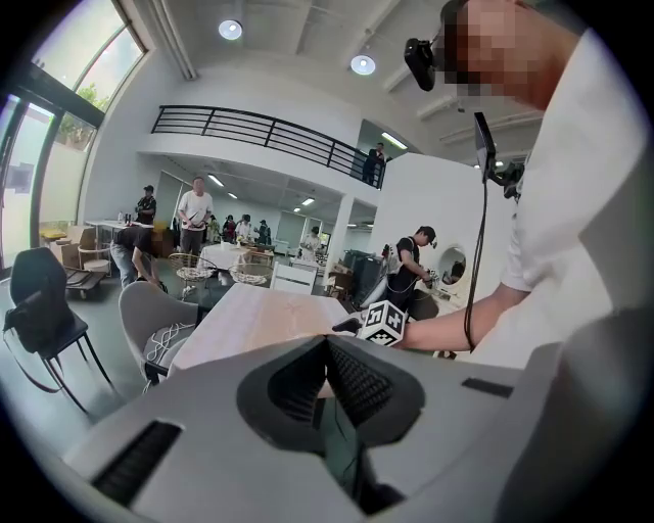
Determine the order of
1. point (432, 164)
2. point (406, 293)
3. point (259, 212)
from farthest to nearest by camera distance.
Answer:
point (259, 212) > point (432, 164) > point (406, 293)

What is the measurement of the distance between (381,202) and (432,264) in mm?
2137

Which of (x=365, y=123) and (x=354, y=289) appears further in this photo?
(x=365, y=123)

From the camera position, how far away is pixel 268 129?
2.676 metres

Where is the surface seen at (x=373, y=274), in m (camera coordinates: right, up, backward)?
(0.810, -0.236, -2.582)

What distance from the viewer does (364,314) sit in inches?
15.22

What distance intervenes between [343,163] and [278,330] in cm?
398.8

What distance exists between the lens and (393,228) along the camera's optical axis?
10.473ft

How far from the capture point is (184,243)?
6.855 feet

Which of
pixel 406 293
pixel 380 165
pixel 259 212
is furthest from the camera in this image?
pixel 259 212

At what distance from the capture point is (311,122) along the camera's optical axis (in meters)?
2.936

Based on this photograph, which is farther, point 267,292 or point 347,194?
point 347,194

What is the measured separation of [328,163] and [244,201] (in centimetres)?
424.4

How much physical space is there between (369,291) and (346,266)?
1001mm

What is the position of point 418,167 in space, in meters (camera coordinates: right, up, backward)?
(1.974, 2.015, -2.724)

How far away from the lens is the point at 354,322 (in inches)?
16.01

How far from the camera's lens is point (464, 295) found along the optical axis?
169.9 cm

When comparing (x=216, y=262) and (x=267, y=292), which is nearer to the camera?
(x=267, y=292)

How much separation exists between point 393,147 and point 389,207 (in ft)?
10.489

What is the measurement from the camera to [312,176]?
10.277 ft

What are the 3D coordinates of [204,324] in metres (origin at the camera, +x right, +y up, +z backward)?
(-0.441, -0.232, -0.451)

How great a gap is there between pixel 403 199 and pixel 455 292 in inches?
86.47

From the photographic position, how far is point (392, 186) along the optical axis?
3.400 m
